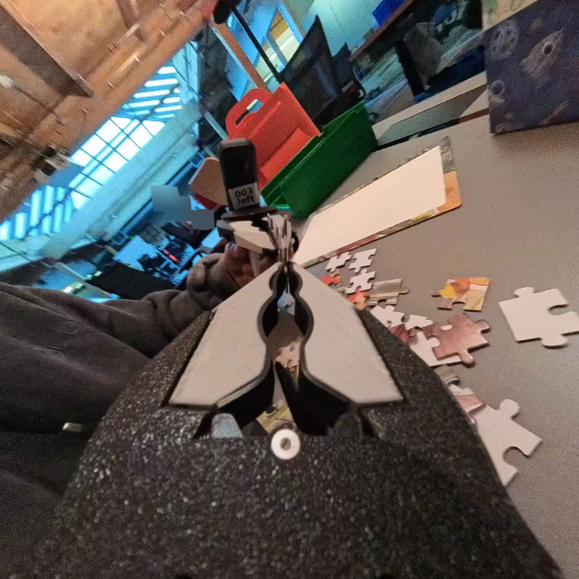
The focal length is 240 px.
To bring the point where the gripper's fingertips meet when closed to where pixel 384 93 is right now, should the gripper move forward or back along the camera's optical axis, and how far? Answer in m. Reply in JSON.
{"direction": "forward", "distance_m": 4.284}

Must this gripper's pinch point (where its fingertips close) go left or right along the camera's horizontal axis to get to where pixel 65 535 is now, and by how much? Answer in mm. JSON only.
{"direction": "left", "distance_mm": 38}

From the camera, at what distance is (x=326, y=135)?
0.744 metres

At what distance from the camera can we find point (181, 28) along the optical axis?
3.949 m

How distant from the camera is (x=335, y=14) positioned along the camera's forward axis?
3.980 meters

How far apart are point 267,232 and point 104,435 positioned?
0.188 meters

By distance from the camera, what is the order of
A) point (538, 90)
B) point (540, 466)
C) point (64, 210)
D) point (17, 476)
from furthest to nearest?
point (64, 210), point (538, 90), point (17, 476), point (540, 466)

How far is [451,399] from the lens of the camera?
64mm

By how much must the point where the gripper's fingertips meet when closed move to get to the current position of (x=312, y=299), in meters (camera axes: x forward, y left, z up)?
(-0.051, -0.011, -0.019)

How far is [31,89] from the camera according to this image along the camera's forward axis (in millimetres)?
3239

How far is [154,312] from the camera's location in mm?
443

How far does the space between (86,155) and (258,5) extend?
14.378 ft

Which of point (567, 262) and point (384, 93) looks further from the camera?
point (384, 93)

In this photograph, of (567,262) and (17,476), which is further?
(17,476)

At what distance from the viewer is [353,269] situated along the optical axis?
13.19 inches

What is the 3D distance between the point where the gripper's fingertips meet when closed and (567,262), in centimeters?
19.2

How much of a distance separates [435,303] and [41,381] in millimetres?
405

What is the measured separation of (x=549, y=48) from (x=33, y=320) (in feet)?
2.073

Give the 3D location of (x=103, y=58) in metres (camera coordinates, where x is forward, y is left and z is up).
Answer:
(3.718, 2.841, 3.533)

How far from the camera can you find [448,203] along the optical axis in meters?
0.289

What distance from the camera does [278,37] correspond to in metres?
4.899

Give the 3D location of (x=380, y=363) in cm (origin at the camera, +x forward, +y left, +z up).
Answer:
(7.4, -2.8, -2.3)

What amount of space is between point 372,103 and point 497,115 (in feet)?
17.952

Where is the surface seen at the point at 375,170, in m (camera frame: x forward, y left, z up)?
(0.518, -0.183, 0.255)

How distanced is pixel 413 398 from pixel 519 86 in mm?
394

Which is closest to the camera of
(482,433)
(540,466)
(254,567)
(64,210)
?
(254,567)
